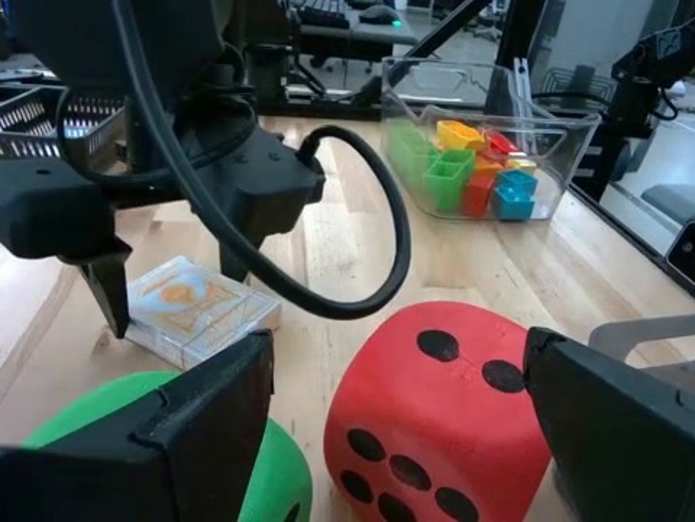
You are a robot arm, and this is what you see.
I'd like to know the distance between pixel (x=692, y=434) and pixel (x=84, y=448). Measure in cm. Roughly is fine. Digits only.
8
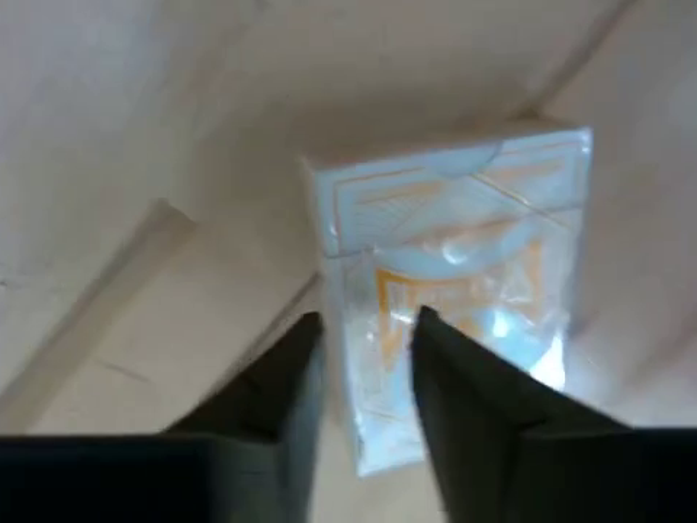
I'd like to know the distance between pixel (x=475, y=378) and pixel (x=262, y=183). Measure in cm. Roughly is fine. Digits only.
7
